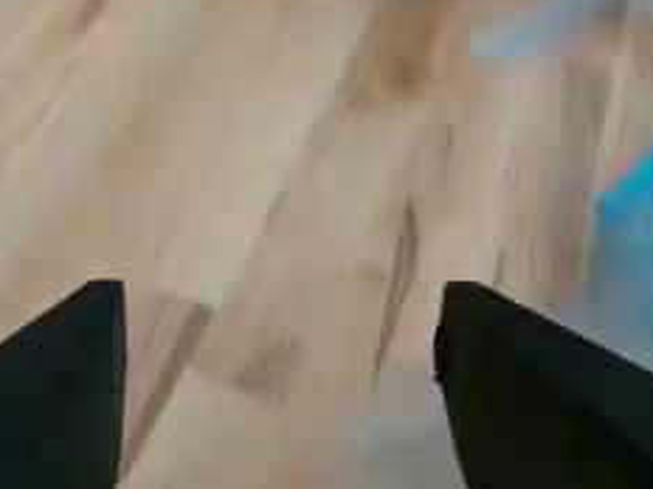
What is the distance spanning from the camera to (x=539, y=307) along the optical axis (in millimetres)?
414

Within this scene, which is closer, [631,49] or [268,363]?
[268,363]

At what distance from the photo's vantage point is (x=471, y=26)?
54.4cm

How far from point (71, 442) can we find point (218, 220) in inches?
13.82

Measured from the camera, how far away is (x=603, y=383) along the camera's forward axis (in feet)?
0.27

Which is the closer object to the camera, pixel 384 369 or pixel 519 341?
pixel 519 341

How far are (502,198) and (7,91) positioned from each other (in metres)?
0.26

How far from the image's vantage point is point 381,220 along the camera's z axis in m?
0.44

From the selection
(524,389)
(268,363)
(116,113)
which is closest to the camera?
(524,389)

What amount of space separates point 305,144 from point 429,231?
0.08 meters

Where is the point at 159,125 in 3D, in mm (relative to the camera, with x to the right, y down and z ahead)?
(-87, -62, 462)

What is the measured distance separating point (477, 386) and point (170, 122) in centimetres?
38.7

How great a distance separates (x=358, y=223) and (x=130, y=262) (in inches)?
4.26

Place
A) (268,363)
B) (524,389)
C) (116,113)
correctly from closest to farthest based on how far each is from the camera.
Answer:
(524,389) < (268,363) < (116,113)

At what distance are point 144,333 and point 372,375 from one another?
9.5 cm

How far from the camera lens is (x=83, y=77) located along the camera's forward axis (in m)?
0.48

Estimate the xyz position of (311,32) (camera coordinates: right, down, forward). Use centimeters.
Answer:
(-1.0, -12.4, 52.5)

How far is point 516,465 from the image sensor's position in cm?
9.0

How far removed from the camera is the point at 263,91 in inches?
19.18

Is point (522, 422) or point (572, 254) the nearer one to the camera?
point (522, 422)

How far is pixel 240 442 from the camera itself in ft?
1.16

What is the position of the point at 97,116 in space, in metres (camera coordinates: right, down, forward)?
(-0.120, -0.067, 0.462)

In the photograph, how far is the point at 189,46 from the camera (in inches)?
19.93
